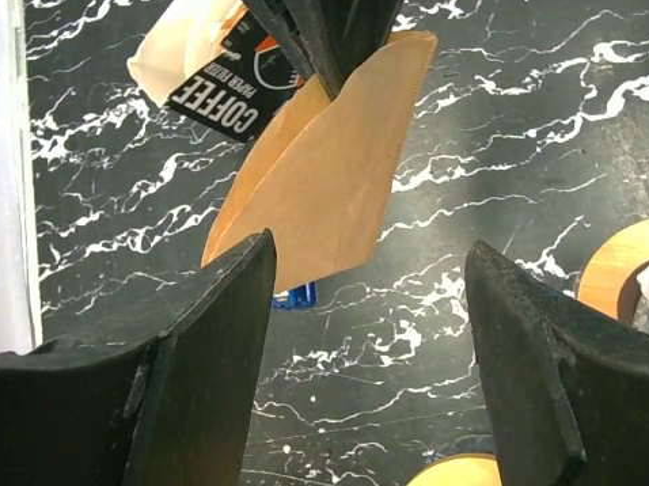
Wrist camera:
Query: Relative to the TCP, is the round wooden collar at <608, 289> off to the right? (yes/no)
Result: Yes.
Query: what's the side-to-side gap from the fingers to the brown paper coffee filter at <312, 182>
Result: 2.1 centimetres left, approximately.
Query: Along the line the hand is pointing, how far ahead of the fingertips does the round wooden collar at <608, 289> lie?
Result: Close to 5.7 centimetres.
Query: 3 centimetres forward along the gripper axis — would that still leave it short of the brown paper coffee filter at <312, 182>? (yes/no)
Result: Yes.
